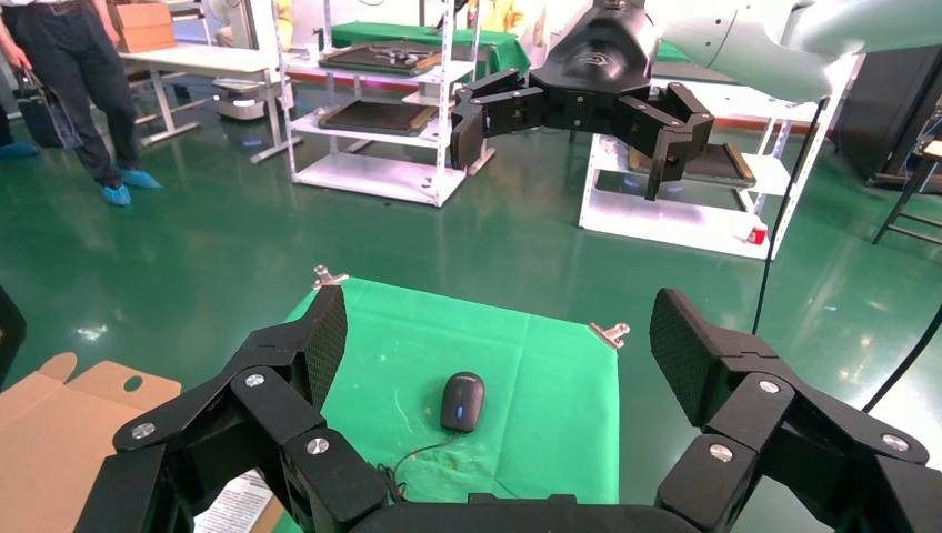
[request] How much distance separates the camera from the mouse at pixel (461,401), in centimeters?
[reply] 69 cm.
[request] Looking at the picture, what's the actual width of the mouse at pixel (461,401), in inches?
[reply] 2 in.
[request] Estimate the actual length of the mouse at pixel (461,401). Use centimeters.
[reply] 9 cm.
